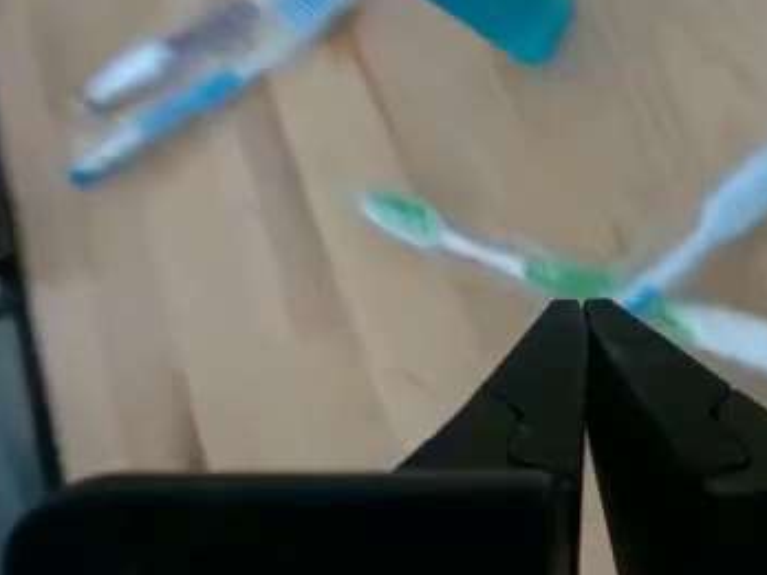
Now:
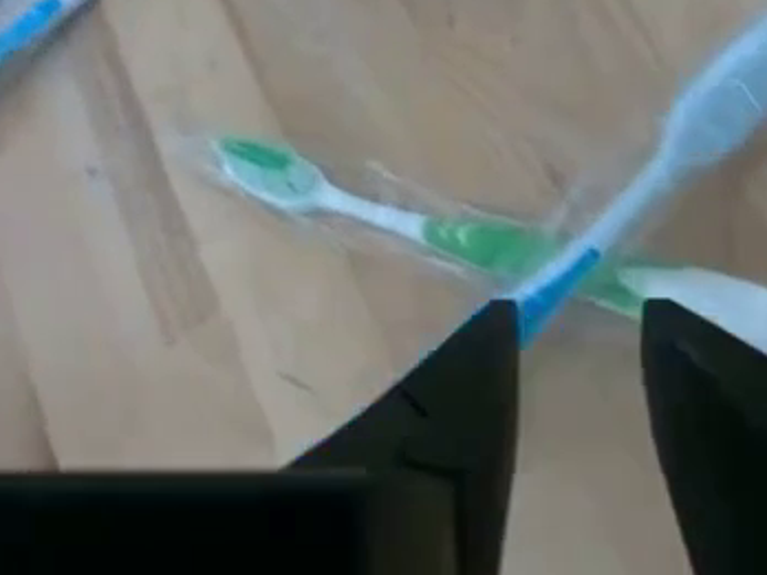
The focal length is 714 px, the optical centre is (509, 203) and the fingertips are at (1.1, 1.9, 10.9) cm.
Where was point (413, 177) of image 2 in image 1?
[516, 229]
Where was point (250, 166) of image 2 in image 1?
[396, 213]
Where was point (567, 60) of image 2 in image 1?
[633, 155]
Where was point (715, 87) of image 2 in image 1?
[737, 188]
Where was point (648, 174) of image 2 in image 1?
[691, 241]
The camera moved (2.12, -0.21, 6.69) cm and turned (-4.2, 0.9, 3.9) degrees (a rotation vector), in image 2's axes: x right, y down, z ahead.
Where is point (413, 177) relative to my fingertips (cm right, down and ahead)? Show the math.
Match in image 1: (516, 229)
Lens distortion: small
With the camera's turn undone = (516, 229) rotated by (4.2, -0.9, -3.9) degrees = (505, 177)
Parallax in x = 505 - 413 = 92 px
Pixels from centre = 505 - 509 = -4 px
Depth = (focal length * move right - pixels from centre * move ahead) / parallax = (714 * 2.12 - (-4) * 6.69) / 92 = (1513.68 - (-26.76)) / 92 = 1540.44 / 92 = 16.7 cm
Right of the camera = (x - centre x) * depth / focal length = (413 - 509) * 16.7 / 714 = -2.2 cm
Down from the camera = (y - centre y) * depth / focal length = (177 - 203) * 16.7 / 714 = -0.6 cm
From the fingertips = (right, down, depth) - fingertips = (-2.2, -0.6, 16.7) - (1.1, 1.9, 10.9) = (-3.3, -2.5, 5.8) cm
Is that point where the fingertips would close? no
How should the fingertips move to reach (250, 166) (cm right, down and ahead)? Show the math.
Match in image 1: (396, 213)
Lens distortion: small
With the camera's turn undone = (396, 213) rotated by (4.2, -0.9, -3.9) degrees = (383, 169)
Parallax in x = 383 - 250 = 133 px
Pixels from centre = 383 - 509 = -126 px
Depth = (focal length * move right - pixels from centre * move ahead) / parallax = (714 * 2.12 - (-126) * 6.69) / 133 = (1513.68 - (-842.94)) / 133 = 2356.62 / 133 = 17.7 cm
Right of the camera = (x - centre x) * depth / focal length = (250 - 509) * 17.7 / 714 = -6.4 cm
Down from the camera = (y - centre y) * depth / focal length = (166 - 203) * 17.7 / 714 = -0.9 cm
From the fingertips = (right, down, depth) - fingertips = (-6.4, -0.9, 17.7) - (1.1, 1.9, 10.9) = (-7.5, -2.8, 6.8) cm
Is that point where the fingertips would close? no
